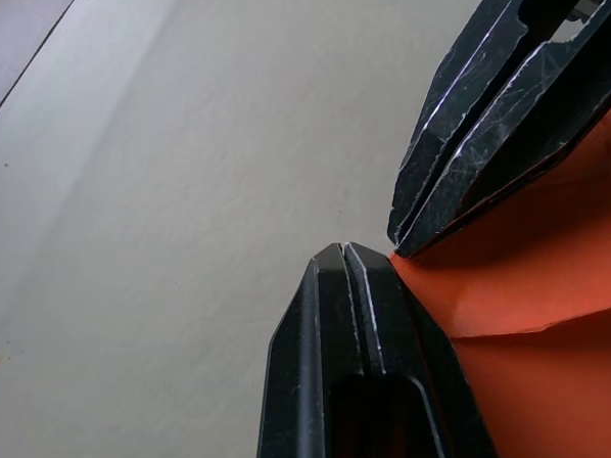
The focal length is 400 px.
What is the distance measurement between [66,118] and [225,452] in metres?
0.147

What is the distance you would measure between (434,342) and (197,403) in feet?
0.208

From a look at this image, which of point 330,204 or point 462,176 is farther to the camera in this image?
point 330,204

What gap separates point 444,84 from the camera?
0.083 metres

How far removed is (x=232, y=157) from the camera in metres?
0.134

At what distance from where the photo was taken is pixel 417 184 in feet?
0.285

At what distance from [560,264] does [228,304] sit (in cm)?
8.1

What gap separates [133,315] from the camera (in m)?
0.115

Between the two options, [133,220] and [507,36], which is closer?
[507,36]

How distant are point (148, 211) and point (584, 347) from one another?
12.4 cm

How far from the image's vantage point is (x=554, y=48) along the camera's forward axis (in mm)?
68

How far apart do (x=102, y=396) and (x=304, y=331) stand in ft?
0.239

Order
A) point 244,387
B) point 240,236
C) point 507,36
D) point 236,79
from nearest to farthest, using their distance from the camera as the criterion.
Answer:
1. point 507,36
2. point 244,387
3. point 240,236
4. point 236,79

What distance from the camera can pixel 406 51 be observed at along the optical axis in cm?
13.7

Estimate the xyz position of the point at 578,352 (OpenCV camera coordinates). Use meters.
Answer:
(0.055, 0.025, 0.079)

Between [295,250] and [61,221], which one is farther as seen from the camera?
[61,221]

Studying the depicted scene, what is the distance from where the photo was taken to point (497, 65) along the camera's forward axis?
0.249 ft

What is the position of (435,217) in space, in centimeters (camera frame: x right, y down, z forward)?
(2.7, -0.2, 8.4)

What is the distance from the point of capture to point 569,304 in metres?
0.085

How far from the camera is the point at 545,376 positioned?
0.079m

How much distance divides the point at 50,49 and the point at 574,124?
225 millimetres

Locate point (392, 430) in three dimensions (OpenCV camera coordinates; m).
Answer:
(0.013, 0.031, 0.060)

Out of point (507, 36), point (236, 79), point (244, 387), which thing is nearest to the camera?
point (507, 36)
